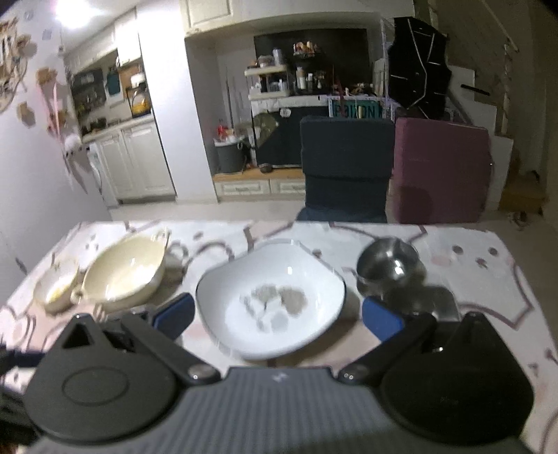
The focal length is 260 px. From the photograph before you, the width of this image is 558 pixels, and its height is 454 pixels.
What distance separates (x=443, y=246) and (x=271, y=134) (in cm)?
181.0

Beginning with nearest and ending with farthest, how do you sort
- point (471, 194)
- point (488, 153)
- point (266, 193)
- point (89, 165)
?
point (89, 165) → point (488, 153) → point (471, 194) → point (266, 193)

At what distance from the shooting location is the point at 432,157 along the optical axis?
57.68 inches

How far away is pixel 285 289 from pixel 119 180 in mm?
2850

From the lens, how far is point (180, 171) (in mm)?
2240

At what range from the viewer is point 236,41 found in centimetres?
183.6

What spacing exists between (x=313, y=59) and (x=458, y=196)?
1511 millimetres

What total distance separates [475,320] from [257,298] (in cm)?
34.6

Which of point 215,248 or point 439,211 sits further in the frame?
point 439,211

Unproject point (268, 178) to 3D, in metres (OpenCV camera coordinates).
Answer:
(-0.089, -0.486, 2.110)

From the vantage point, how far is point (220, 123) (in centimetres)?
221.8

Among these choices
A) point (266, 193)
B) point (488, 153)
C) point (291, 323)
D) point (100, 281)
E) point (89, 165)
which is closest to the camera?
point (291, 323)

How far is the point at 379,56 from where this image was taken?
1578mm

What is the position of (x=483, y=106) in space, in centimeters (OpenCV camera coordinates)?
(154.1, -98.9, 130.7)

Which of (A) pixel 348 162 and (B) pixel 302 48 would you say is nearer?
(A) pixel 348 162

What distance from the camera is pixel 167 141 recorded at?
2058mm

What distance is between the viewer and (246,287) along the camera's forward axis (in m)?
0.413

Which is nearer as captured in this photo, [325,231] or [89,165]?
[325,231]

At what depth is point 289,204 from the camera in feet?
7.037

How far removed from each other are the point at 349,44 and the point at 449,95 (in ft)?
3.005

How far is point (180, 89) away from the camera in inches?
69.03

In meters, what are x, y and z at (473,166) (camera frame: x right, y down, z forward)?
(1.438, -0.522, 1.466)

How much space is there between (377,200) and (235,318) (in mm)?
929
